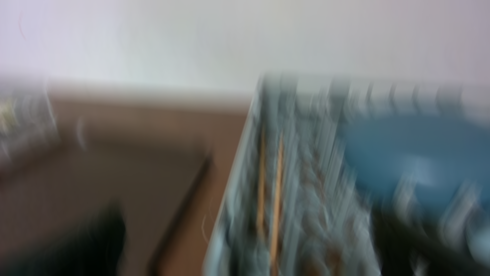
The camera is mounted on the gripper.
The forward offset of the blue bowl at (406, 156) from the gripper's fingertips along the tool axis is 6 inches.
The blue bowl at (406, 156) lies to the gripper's right.
